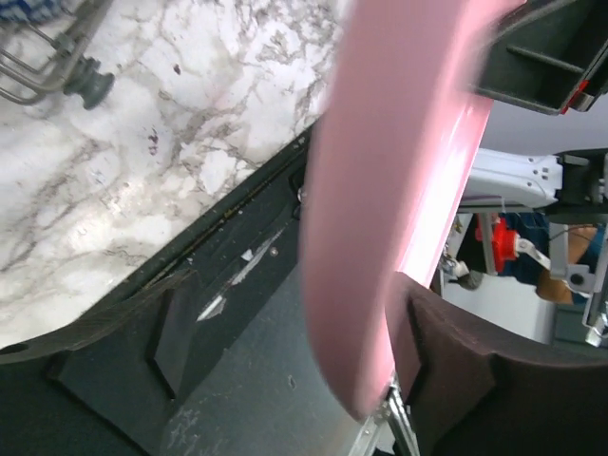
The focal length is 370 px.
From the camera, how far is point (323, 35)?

about 574mm

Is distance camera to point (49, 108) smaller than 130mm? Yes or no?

no

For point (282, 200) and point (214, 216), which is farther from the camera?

point (282, 200)

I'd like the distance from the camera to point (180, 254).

about 395mm

